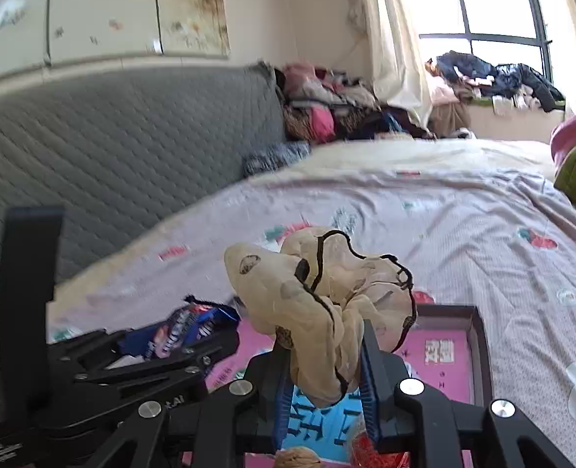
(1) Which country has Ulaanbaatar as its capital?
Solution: Mongolia
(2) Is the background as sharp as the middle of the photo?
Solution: No, the background looks softer and blurrier than the middle of the photo.
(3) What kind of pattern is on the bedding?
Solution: The pale bedding has a scattered print of small dark marks and some reddish and green motifs.
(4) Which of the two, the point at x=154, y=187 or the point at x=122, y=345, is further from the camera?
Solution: The point at x=154, y=187.
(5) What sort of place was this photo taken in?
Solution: On a bed in a bedroom
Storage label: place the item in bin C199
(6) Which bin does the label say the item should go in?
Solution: The label says the item should go in bin C199.
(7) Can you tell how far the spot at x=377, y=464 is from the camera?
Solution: 0.139 metres.
